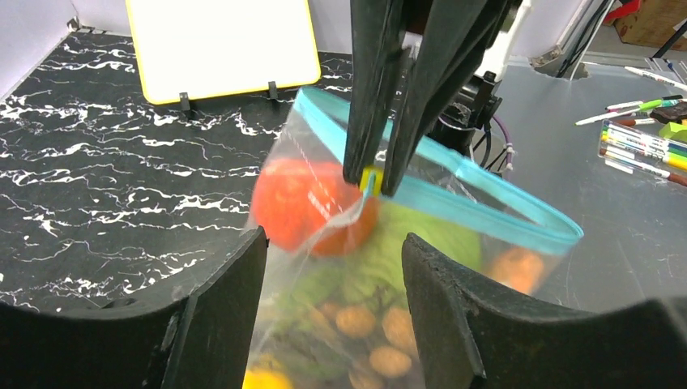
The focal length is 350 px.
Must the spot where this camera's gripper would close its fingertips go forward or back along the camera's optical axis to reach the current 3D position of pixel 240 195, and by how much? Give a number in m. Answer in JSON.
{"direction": "forward", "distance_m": 0.354}

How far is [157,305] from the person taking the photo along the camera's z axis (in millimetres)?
74

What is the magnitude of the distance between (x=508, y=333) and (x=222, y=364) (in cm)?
7.7

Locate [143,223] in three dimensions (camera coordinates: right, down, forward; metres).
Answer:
(-0.262, 0.034, 0.471)

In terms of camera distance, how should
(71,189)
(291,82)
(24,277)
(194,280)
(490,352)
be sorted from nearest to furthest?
(490,352)
(194,280)
(24,277)
(71,189)
(291,82)

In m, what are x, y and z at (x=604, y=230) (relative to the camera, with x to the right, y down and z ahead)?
(0.381, 0.046, 0.493)

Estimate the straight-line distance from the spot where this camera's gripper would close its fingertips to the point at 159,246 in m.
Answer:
0.383

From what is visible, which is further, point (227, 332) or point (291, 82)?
point (291, 82)

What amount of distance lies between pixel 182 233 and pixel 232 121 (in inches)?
8.63

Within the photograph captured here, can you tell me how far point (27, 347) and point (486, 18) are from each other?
15.1cm

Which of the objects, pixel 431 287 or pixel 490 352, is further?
pixel 431 287

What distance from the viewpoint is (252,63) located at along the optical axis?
59.8 centimetres

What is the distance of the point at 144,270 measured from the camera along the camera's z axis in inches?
17.06

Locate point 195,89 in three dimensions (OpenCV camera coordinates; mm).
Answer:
(-235, -180, 580)

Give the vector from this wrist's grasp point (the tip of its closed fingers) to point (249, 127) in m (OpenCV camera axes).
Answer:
(-0.145, -0.136, 0.434)

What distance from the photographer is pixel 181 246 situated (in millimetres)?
454

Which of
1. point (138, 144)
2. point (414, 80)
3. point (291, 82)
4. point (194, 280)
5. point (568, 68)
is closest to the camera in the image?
point (194, 280)

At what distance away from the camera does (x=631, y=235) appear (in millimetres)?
490

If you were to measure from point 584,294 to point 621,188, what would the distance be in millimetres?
215

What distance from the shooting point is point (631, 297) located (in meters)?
0.438

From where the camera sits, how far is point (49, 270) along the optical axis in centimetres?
42.8

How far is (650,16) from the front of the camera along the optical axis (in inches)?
82.49

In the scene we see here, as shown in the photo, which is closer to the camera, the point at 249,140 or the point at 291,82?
the point at 249,140

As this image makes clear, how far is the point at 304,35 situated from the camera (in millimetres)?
615

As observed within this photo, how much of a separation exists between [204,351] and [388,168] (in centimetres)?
8.4

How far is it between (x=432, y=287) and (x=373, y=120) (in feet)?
0.198

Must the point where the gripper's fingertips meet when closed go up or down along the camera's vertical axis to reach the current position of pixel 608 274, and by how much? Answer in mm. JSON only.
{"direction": "down", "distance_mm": 82}
